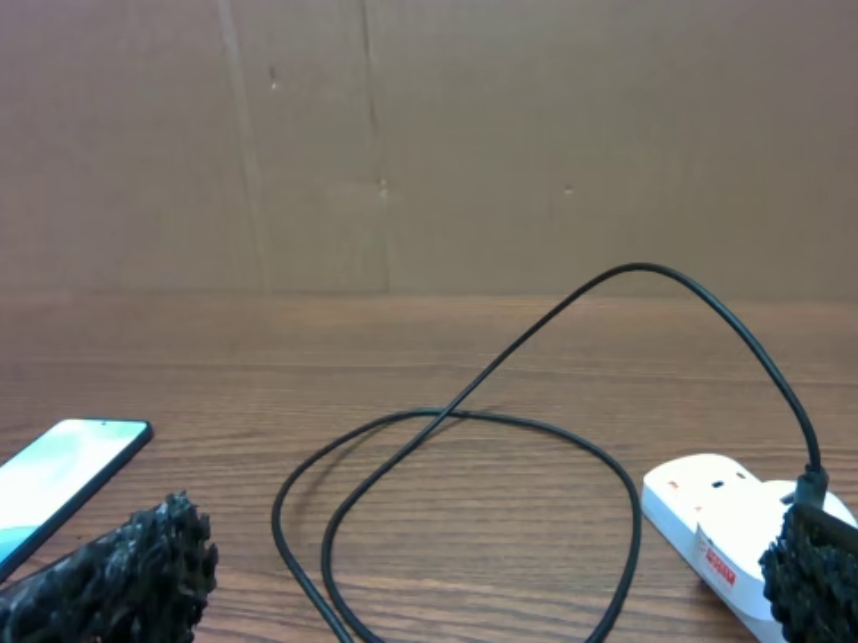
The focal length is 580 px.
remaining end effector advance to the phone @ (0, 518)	7 inches
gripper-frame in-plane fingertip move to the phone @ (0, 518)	left 12 inches / down 7 inches
